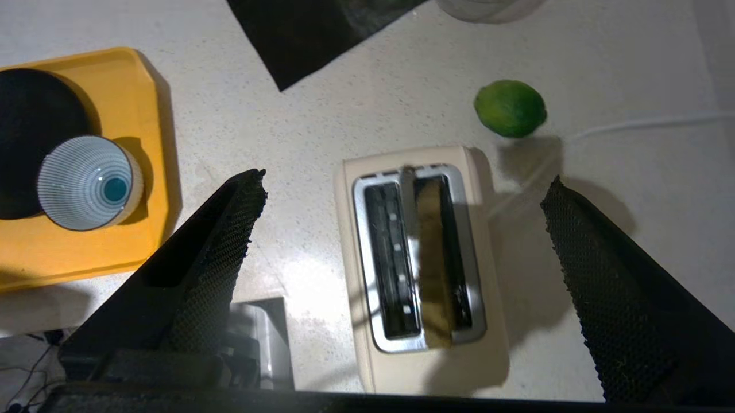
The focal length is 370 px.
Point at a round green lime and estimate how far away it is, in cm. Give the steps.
Pixel: (510, 107)
Endpoints: (487, 85), (534, 131)
Size in the image = sqrt((534 - 487)^2 + (131 - 85)^2) = 66 px
Real size ≈ 7.7 cm
Distance from the camera = focal length * real size / size in the image = 370 * 7.7 / 66 = 43.2 cm
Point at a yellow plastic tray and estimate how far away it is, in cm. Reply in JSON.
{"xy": [149, 171], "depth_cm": 47.8}
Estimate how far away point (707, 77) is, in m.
0.461
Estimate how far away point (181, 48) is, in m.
0.510
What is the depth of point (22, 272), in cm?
48.8
